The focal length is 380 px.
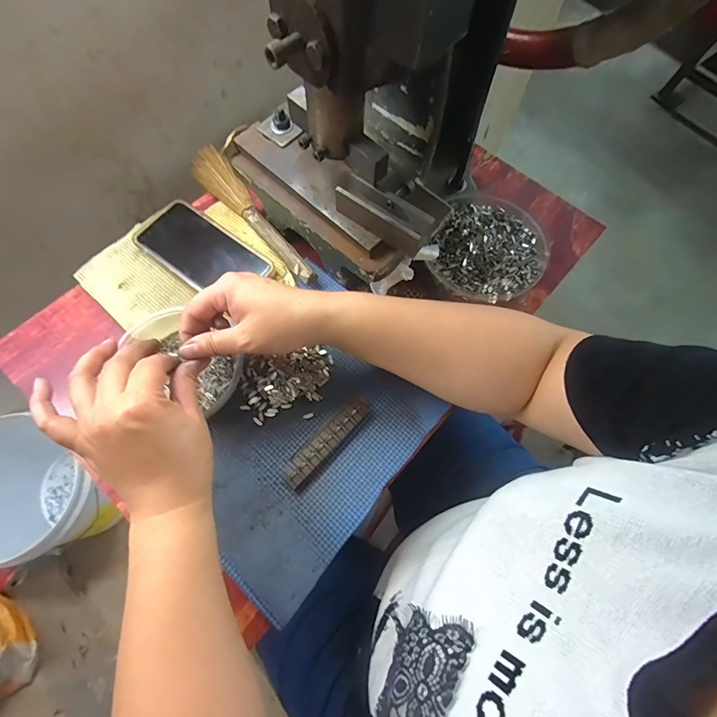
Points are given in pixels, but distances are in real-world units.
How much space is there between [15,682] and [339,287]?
90.5 centimetres

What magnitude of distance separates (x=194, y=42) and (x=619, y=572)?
664 millimetres

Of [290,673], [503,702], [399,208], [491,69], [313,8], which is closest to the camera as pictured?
[503,702]

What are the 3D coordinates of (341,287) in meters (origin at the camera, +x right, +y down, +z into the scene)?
(-0.019, -0.081, 0.432)

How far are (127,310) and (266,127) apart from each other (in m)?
0.245

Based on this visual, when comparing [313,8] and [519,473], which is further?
[519,473]

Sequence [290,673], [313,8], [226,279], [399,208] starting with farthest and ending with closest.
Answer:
[290,673]
[399,208]
[226,279]
[313,8]

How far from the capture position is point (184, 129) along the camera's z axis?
0.552 metres

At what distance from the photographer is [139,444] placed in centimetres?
24.3

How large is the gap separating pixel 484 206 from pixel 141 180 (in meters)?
0.491

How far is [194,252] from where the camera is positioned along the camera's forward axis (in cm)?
42.6

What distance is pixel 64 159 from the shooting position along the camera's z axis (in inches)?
19.00

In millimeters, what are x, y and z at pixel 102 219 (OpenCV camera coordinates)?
(-381, -207, 568)

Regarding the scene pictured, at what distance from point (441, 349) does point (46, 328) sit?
1.382ft

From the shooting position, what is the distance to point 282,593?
0.327 m

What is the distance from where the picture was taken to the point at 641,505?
204 mm

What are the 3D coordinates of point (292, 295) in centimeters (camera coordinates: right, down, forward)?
(-5.1, -4.9, 29.6)

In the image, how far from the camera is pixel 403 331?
0.322 meters

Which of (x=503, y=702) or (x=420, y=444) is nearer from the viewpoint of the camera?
(x=503, y=702)

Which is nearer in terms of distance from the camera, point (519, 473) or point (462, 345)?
point (462, 345)

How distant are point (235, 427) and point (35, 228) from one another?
42.4cm

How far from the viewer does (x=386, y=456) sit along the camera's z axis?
14.61 inches

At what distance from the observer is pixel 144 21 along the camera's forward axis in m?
0.432
